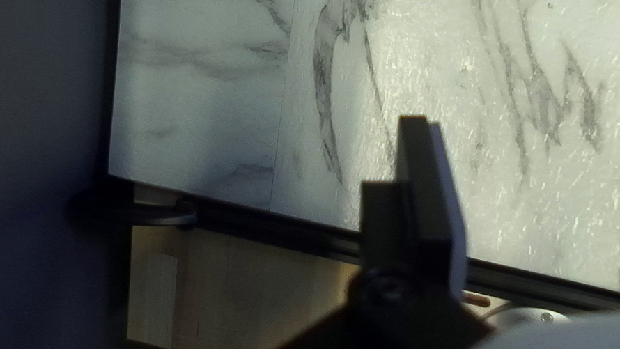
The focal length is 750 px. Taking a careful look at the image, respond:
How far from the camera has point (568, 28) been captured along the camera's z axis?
54.8 centimetres

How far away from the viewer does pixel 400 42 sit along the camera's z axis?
1.928 feet

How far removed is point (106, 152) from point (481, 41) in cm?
35.0

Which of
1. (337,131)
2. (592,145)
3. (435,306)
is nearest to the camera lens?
(435,306)

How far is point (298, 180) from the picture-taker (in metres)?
0.65

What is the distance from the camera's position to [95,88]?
2.215 ft

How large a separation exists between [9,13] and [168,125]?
162 mm

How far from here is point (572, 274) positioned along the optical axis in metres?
0.60

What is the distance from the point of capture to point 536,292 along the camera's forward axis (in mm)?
610

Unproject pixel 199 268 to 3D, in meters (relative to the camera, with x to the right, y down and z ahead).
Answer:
(-0.102, 0.087, 0.705)

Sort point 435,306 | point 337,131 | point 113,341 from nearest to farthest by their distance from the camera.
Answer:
point 435,306, point 337,131, point 113,341

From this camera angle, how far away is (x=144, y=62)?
657 mm

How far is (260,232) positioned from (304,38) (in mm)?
172

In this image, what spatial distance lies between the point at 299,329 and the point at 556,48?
333 mm

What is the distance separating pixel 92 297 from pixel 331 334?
0.69 meters

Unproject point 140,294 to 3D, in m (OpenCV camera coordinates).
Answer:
(-0.163, 0.115, 0.734)

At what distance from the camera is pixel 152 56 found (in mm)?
654

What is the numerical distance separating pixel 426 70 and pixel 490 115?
0.06m

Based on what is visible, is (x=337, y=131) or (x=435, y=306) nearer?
(x=435, y=306)

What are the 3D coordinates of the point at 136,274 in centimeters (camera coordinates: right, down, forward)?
(-16.6, 9.5, 72.9)

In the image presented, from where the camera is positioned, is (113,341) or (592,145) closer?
(592,145)

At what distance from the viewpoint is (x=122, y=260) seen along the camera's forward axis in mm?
768

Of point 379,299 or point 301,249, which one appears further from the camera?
point 301,249
